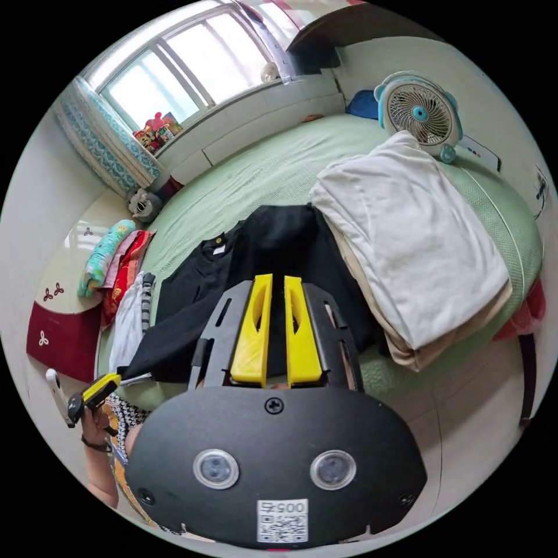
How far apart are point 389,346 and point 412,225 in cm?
12.8

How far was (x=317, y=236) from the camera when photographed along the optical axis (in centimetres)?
25.4

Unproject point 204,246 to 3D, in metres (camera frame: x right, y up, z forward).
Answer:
(-0.209, 0.100, 0.412)

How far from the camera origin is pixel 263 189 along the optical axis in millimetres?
437

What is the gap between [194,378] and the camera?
5.6 centimetres

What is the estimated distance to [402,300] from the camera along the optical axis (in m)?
0.119

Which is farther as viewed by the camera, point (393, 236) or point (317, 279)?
point (317, 279)

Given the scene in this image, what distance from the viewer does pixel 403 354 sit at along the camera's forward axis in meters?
0.119

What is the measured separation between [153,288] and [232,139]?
1143 millimetres

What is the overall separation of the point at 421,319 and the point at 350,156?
481 mm

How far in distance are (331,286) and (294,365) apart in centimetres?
17.5

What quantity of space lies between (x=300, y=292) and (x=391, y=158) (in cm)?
26.3

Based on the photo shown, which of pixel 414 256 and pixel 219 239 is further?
pixel 219 239

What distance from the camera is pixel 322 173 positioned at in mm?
210

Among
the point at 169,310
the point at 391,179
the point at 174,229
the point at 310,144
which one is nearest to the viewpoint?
the point at 391,179

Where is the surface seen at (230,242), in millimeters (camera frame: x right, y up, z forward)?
(-119, 97, 370)

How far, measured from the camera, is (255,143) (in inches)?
35.35

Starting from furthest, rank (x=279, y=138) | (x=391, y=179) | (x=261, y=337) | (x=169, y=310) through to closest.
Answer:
(x=279, y=138) → (x=169, y=310) → (x=391, y=179) → (x=261, y=337)

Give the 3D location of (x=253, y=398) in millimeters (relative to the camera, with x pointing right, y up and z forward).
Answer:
(-9, -39, 46)

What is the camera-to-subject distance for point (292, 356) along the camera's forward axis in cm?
6.6

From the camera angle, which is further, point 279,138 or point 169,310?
point 279,138

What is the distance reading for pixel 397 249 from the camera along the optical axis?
13.4cm

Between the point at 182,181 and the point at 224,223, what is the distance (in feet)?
3.588
